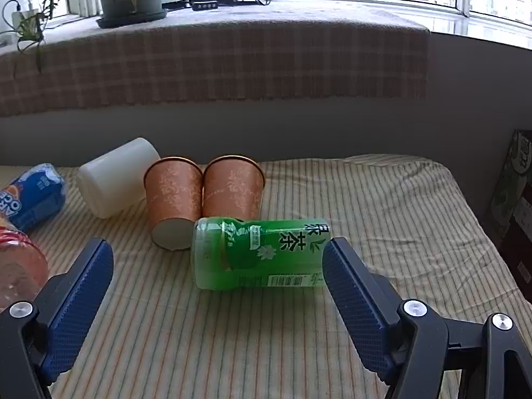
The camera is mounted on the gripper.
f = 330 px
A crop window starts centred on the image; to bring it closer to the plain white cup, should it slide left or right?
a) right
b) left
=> b) left
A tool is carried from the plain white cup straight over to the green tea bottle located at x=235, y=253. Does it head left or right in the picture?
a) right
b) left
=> a) right
